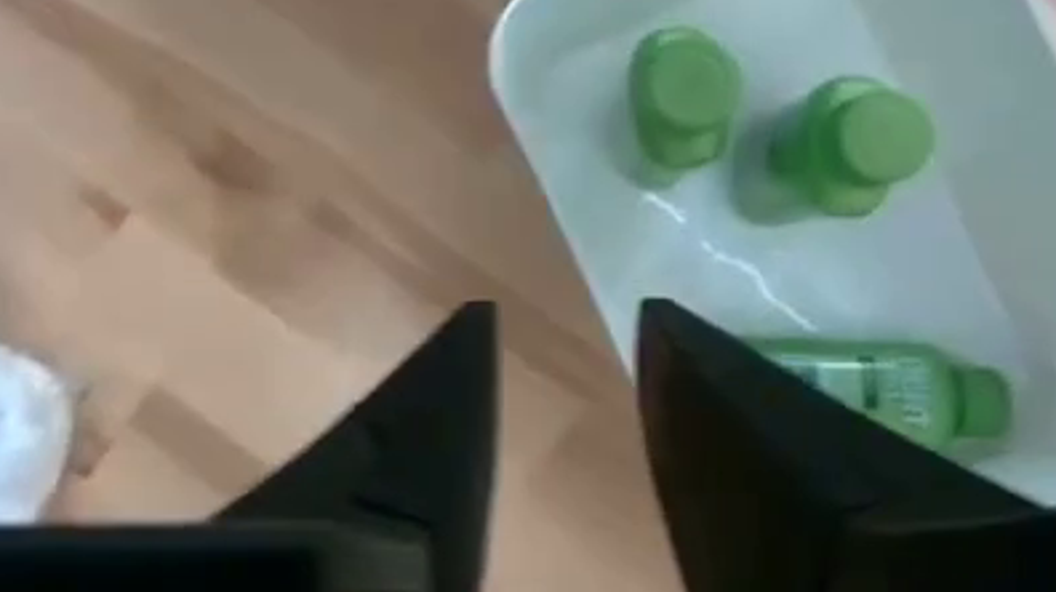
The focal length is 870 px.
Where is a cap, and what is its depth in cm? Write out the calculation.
Pixel: (980, 388)
Endpoints: (980, 369), (985, 438)
Size in the image = √((985 − 980)² + (438 − 369)²) = 69 px
Real size ≈ 2.1 cm
Distance = focal length × real size ÷ size in the image = 870 × 2.1 ÷ 69 = 26.5 cm
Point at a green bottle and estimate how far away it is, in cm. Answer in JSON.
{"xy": [684, 73], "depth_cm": 20.5}
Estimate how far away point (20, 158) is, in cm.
31.7
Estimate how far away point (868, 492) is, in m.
0.06
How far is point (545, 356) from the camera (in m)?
0.30
